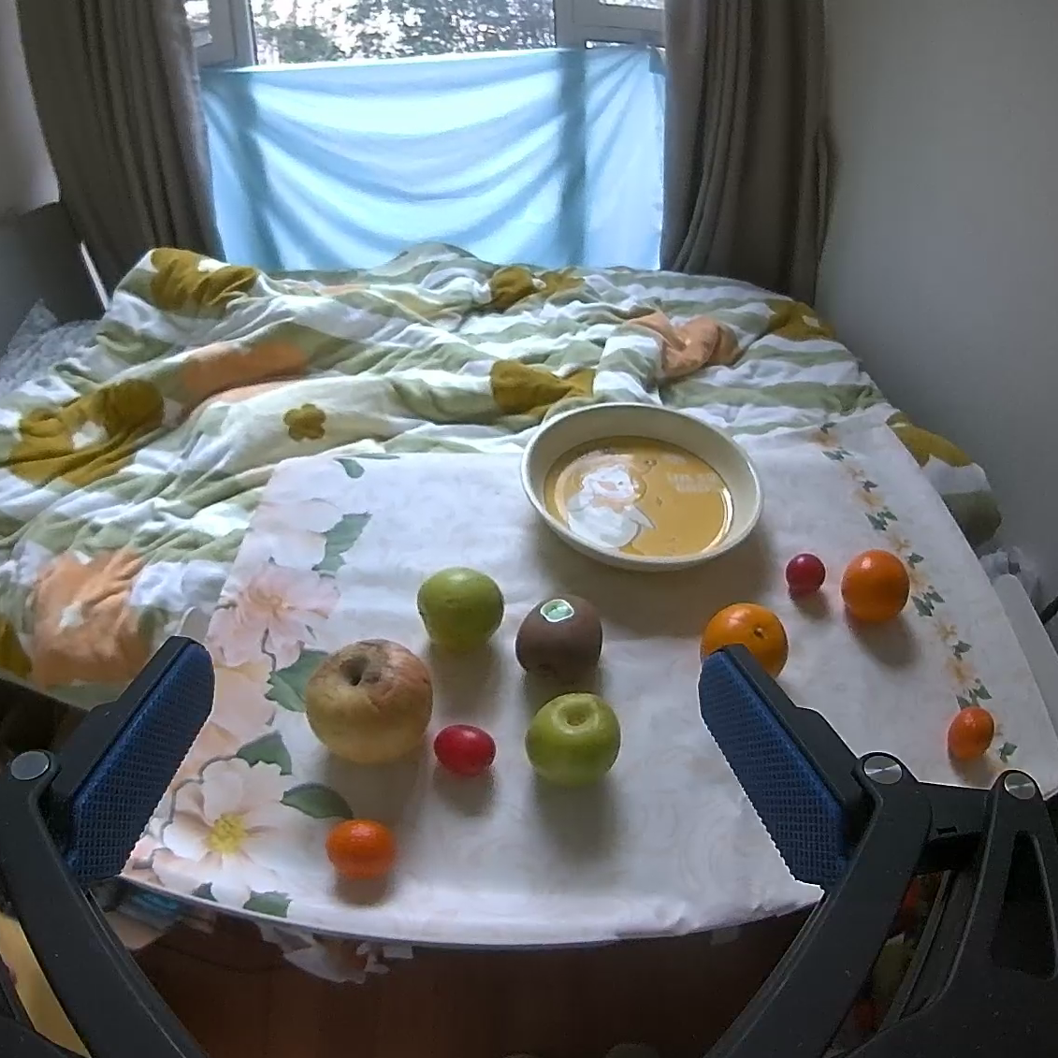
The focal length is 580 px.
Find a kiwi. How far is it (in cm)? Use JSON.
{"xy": [558, 643], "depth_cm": 32.5}
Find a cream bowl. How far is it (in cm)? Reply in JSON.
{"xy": [580, 427], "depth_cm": 51.5}
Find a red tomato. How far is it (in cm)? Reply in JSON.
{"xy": [465, 748], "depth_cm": 29.2}
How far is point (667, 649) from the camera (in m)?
0.356
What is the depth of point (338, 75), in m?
1.269
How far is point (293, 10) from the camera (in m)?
1.149
